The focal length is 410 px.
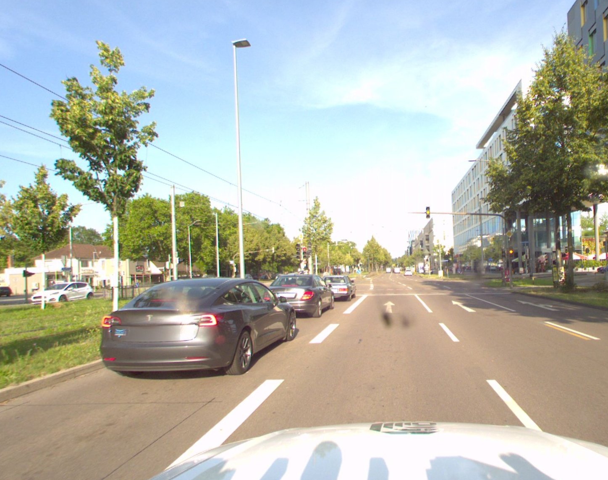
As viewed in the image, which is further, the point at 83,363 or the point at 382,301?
the point at 382,301

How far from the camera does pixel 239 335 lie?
6.13 meters

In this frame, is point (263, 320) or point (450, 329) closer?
point (263, 320)

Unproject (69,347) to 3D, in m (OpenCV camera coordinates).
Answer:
(-4.37, 2.11, 9.09)

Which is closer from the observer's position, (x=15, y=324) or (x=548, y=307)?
(x=548, y=307)

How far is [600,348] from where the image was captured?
256 inches

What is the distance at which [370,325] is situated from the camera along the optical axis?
10908 millimetres

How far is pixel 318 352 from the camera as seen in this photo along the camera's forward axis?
767cm

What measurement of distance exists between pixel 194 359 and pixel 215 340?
37 centimetres

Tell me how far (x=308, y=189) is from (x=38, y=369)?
29032mm

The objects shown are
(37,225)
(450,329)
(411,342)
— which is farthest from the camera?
(37,225)

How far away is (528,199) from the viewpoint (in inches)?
767

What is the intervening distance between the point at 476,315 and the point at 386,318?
301 centimetres

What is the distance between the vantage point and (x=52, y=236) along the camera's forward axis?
73.0 feet

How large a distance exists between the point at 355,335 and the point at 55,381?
17.7 feet

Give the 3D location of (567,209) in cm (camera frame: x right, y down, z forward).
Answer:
(1366, -166, 1882)

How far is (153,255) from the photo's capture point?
76.1 m

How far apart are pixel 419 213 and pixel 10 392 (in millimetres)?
24829

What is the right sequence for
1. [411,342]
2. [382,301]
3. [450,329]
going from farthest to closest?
[382,301] → [450,329] → [411,342]

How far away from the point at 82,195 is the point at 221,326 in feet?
18.6

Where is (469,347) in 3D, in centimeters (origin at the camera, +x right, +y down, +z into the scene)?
(321, 204, 727)

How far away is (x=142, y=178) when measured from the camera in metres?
9.46

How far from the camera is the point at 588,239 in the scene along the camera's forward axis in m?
66.0
